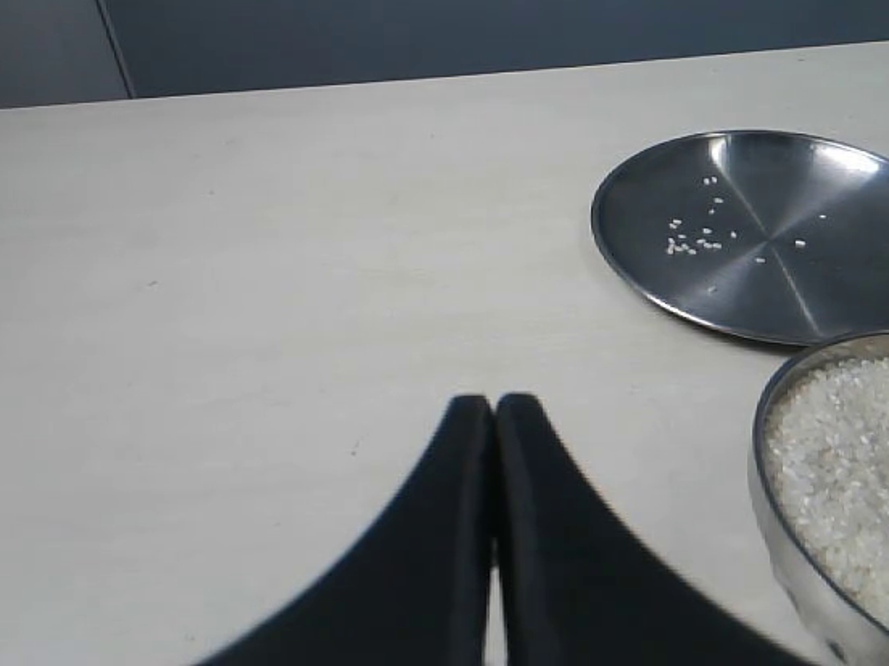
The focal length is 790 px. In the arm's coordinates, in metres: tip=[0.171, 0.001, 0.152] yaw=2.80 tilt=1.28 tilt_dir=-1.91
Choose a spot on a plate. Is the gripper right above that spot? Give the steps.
Plate: at (785, 232)
Where the gripper would land: below the picture
Gap right in the picture ≈ 0.169 m
Gap up in the picture ≈ 0.290 m
Picture right, in the arm's axes = (cos(yaw), sin(yaw)) = (cos(2.80), sin(2.80)) = (-0.942, 0.335)
Picture up, in the arm's axes = (-sin(yaw), cos(yaw)) = (-0.335, -0.942)
Move = gap right × picture right + gap up × picture up = 0.169 × (-0.942, 0.335) + 0.290 × (-0.335, -0.942) = (-0.256, -0.217) m
New position = tip + move = (0.171, 0.001) + (-0.256, -0.217) = (-0.085, -0.216) m
Length of the move = √((-0.256)² + (-0.217)²) = 0.336 m
Lined up (within 0.02 m)? 0.336 ≥ 0.02, so no
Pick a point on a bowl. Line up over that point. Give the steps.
Bowl: at (772, 512)
Where the gripper would land: below the picture
Gap right in the picture ≈ 0.082 m
Gap up in the picture ≈ 0.064 m
Picture right, in the arm's axes = (cos(yaw), sin(yaw)) = (cos(2.80), sin(2.80)) = (-0.942, 0.335)
Picture up, in the arm's axes = (-sin(yaw), cos(yaw)) = (-0.335, -0.942)
Move = gap right × picture right + gap up × picture up = 0.082 × (-0.942, 0.335) + 0.064 × (-0.335, -0.942) = (-0.099, -0.033) m
New position = tip + move = (0.171, 0.001) + (-0.099, -0.033) = (0.072, -0.032) m
Length of the move = √((-0.099)² + (-0.033)²) = 0.104 m
Lined up already (within 0.02 m)? 0.104 ≥ 0.02, so no
